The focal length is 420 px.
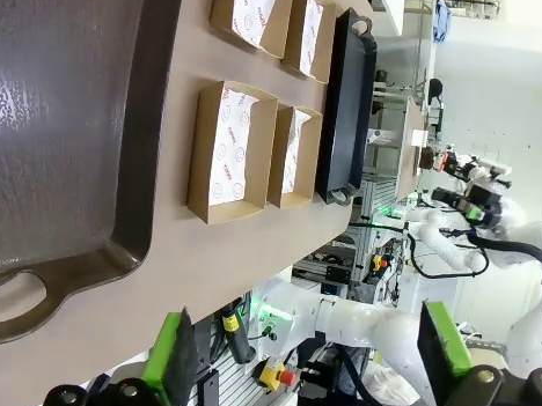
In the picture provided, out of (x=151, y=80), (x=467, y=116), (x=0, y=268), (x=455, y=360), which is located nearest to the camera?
(x=455, y=360)

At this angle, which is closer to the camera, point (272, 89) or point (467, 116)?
point (272, 89)

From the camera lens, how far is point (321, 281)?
2.473 metres

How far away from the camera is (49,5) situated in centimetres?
22.5

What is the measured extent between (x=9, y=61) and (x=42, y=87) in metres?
0.031

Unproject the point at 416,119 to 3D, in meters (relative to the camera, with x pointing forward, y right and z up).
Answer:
(2.466, 0.900, 0.516)

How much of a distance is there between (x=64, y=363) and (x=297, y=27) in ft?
1.632

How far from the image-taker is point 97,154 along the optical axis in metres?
0.299

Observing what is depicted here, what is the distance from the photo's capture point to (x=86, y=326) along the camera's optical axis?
12.38 inches

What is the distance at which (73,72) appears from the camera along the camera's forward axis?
0.260 meters

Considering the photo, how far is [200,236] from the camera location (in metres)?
0.456

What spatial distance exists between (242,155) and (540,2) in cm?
468.6

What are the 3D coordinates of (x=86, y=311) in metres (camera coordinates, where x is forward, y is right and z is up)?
(0.314, -0.152, -0.090)

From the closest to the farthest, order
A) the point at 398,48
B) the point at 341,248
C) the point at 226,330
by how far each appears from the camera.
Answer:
the point at 226,330 < the point at 341,248 < the point at 398,48

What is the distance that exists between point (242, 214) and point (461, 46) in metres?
4.184

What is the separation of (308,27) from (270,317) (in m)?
0.661

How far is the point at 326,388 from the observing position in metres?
3.168

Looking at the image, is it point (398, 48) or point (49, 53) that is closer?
point (49, 53)

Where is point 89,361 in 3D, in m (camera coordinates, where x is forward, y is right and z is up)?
(0.321, -0.157, -0.137)

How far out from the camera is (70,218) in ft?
0.929

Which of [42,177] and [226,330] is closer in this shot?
[42,177]

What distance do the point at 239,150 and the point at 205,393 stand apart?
0.562m

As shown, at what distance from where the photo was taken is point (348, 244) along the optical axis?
2434 millimetres
